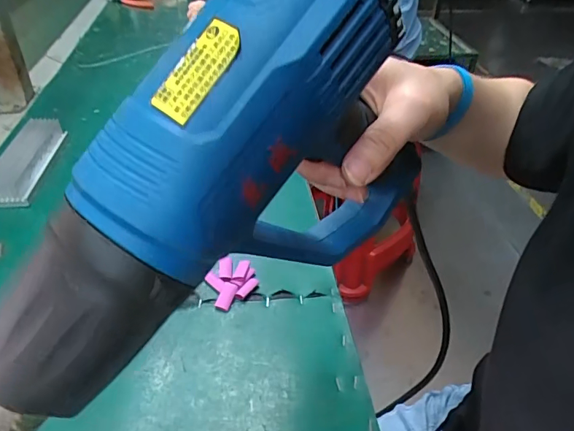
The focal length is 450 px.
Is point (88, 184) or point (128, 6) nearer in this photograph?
point (88, 184)

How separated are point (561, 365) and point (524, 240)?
139.8 centimetres

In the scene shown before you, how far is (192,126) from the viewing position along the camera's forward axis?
163 mm

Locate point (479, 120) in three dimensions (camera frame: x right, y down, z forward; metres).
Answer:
(0.153, -0.075, 0.355)

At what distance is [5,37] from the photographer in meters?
0.64

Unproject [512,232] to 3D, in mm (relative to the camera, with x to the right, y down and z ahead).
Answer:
(724, 55, 1437)

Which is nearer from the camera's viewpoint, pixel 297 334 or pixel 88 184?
pixel 88 184

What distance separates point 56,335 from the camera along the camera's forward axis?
162 millimetres

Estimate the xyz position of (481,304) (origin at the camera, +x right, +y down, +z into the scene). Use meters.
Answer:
(0.634, 0.289, 1.462)

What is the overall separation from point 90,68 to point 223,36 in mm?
743

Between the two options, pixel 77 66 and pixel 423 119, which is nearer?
pixel 423 119

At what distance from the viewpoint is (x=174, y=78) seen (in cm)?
16.9

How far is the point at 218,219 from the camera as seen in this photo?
17.5 cm

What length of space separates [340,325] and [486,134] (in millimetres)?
201

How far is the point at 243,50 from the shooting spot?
16.7 cm

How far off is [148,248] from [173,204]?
1.8 centimetres

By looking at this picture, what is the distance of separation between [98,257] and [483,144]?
323mm

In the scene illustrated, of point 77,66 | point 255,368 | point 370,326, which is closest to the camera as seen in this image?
point 255,368

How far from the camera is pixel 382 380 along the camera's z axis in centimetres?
123.7

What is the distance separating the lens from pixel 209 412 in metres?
0.33

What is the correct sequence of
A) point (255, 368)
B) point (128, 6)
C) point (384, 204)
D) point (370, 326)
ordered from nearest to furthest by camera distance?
point (384, 204) < point (255, 368) < point (128, 6) < point (370, 326)

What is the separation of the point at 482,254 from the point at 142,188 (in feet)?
4.77

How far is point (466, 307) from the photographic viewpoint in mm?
1466
